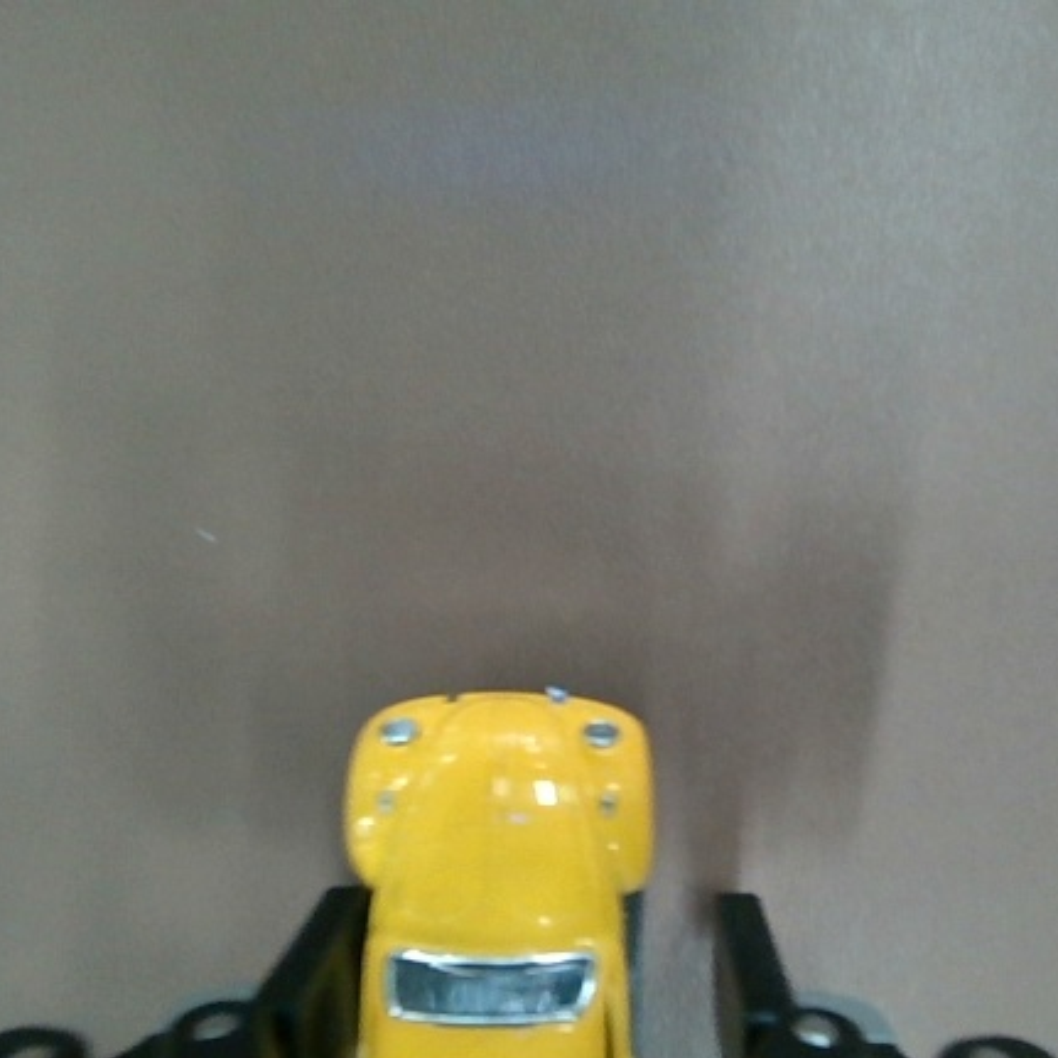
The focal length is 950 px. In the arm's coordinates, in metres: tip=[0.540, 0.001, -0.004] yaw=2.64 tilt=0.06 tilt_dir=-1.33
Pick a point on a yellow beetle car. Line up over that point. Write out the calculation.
Yellow beetle car: at (492, 914)
Spot straight below the gripper: (547, 938)
Gap right in the image ≈ -0.003 m
Gap up in the image ≈ 0.021 m
Image right, in the arm's axes = (cos(yaw), sin(yaw)) = (cos(2.64), sin(2.64)) = (-0.877, 0.481)
Image up, in the arm's axes = (-sin(yaw), cos(yaw)) = (-0.481, -0.877)
Move = gap right × image right + gap up × image up = -0.003 × (-0.877, 0.481) + 0.021 × (-0.481, -0.877) = (-0.007, -0.020) m
New position = tip + move = (0.540, 0.001) + (-0.007, -0.020) = (0.533, -0.019) m
Length of the move = √((-0.007)² + (-0.020)²) = 0.021 m
Lined up before the move (within 0.02 m)? 0.021 ≥ 0.02, so no
